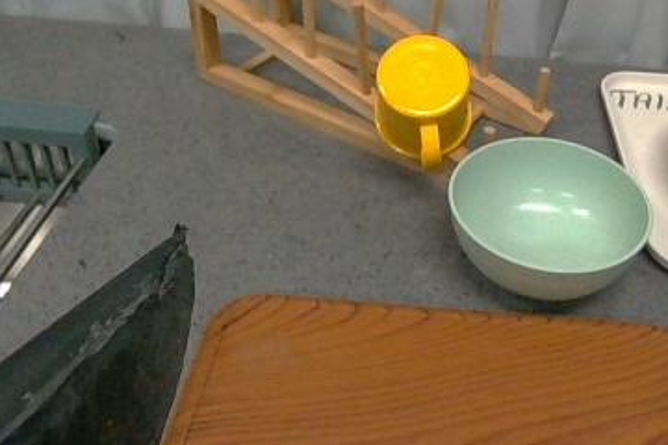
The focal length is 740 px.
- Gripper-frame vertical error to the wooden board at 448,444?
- down: 270 millimeters
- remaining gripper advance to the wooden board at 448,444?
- 176 millimeters
